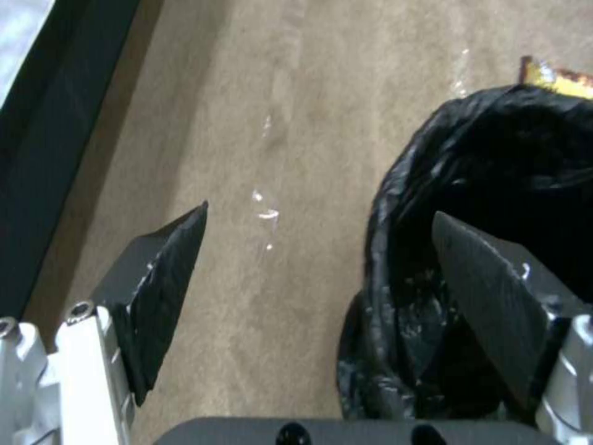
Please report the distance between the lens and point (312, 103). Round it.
59 cm
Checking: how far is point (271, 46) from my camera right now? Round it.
64 cm
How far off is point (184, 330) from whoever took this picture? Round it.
45 cm
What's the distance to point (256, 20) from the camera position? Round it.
67 cm
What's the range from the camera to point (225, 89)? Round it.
60 cm
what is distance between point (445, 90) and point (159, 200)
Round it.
57 cm
